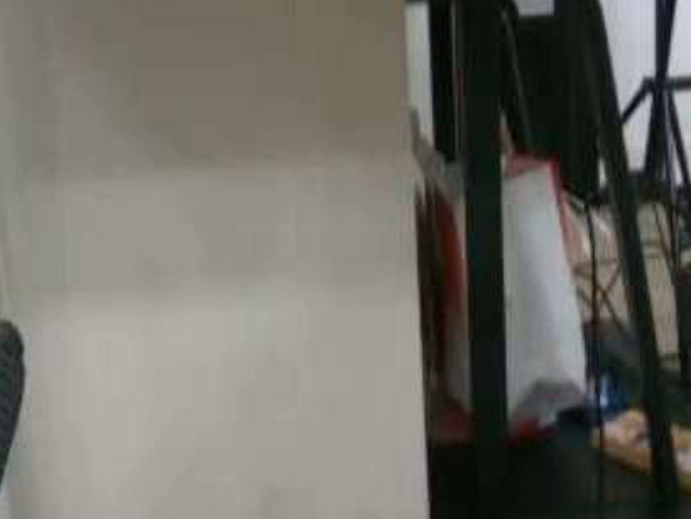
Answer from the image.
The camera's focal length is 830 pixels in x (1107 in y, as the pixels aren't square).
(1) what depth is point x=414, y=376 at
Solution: 87.1 cm
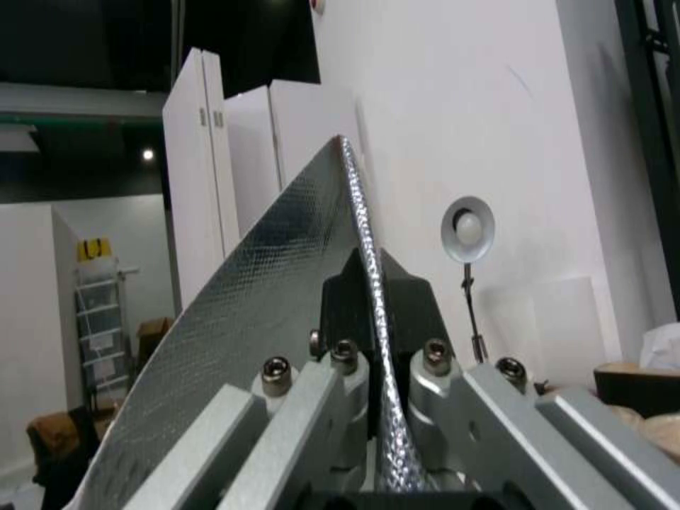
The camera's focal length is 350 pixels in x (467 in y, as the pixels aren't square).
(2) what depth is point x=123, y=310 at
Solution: 396.7 cm
